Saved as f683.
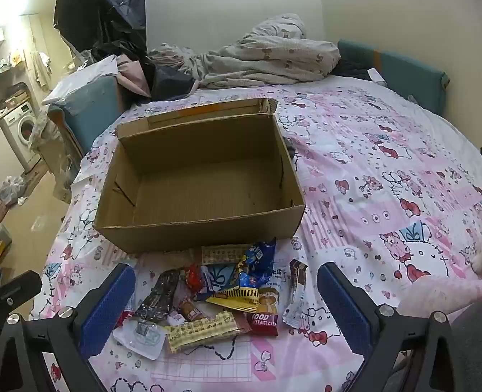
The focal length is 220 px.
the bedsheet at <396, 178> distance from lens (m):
0.383
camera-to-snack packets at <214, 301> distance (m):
0.250
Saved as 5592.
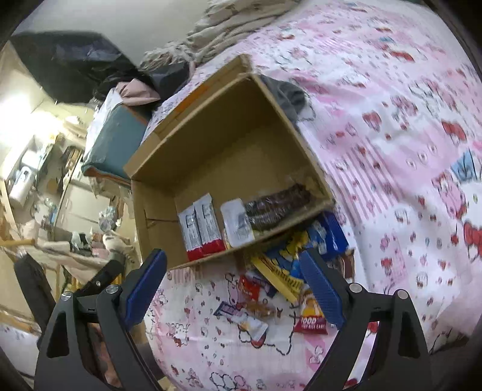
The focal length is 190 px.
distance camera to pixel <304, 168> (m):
0.244
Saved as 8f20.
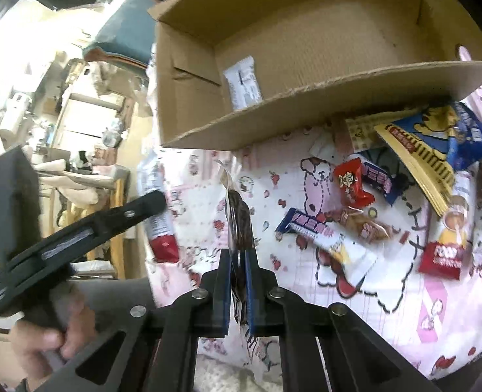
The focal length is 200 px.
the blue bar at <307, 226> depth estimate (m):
0.165
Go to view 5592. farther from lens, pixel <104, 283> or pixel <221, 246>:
pixel <221, 246>
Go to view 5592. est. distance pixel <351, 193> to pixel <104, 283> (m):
0.302
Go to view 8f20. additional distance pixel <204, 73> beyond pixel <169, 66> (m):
0.043
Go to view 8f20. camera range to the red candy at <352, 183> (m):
0.139
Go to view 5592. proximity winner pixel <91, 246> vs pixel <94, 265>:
pixel <94, 265>
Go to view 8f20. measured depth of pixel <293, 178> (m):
0.188
